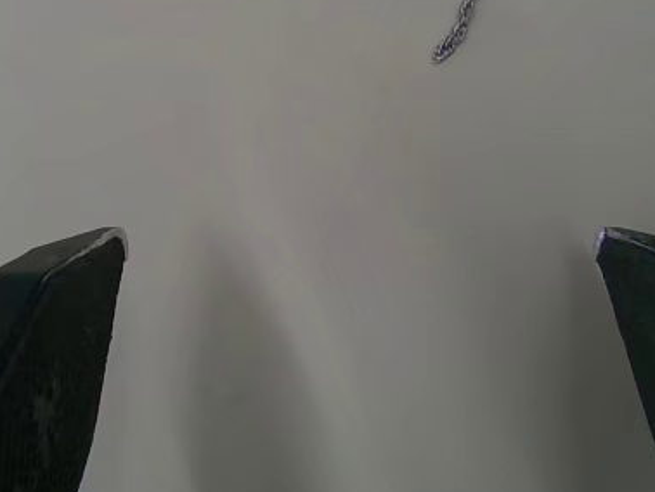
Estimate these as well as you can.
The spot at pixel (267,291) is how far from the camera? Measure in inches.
4.7
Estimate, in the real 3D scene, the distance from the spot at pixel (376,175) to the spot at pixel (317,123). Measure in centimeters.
1.7
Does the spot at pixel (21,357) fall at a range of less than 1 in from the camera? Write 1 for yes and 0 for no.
0
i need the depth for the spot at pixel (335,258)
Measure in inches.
4.7
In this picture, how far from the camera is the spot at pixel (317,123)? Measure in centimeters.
12.8
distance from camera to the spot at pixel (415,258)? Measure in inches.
4.5
